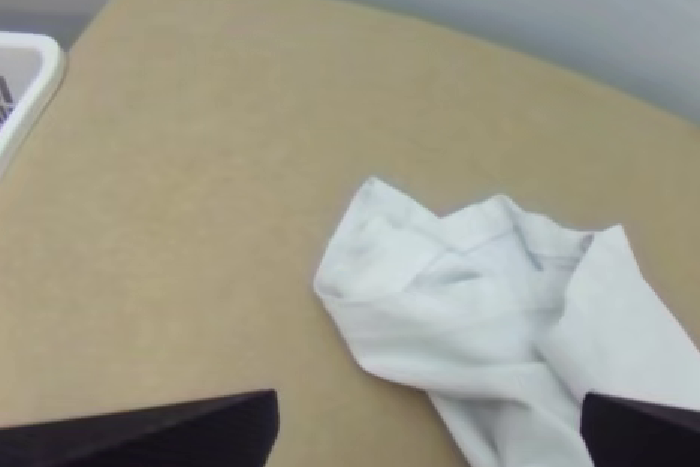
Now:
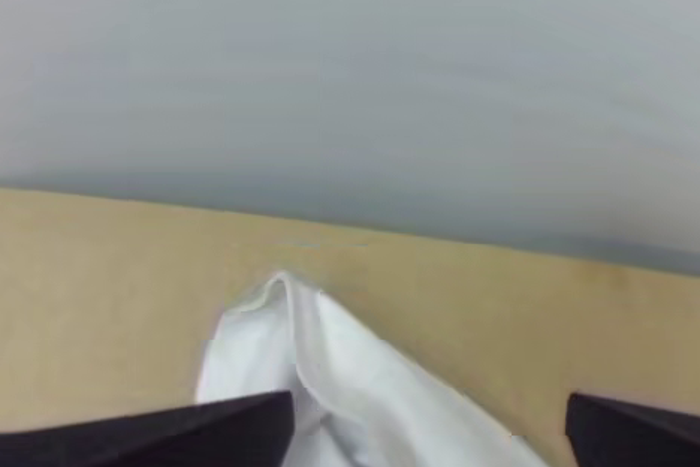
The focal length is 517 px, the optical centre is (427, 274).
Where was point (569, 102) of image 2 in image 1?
out of view
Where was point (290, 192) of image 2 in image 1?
[499, 31]
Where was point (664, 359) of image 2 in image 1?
out of view
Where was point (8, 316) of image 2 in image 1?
[264, 64]
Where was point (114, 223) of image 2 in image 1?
[363, 20]
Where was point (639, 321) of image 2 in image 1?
out of view
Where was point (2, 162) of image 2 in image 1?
out of view
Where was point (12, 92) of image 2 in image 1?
out of view
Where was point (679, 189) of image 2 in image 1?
out of view
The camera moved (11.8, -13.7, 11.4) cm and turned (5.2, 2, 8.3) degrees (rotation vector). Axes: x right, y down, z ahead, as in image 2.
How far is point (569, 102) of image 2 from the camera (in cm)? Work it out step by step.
Same point in image 1: out of view, so can't triangulate
Depth: about 30.1 cm
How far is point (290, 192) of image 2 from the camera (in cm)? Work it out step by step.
Same point in image 1: (499, 31)
Lens distortion: too large to triangulate
Depth: about 35.4 cm
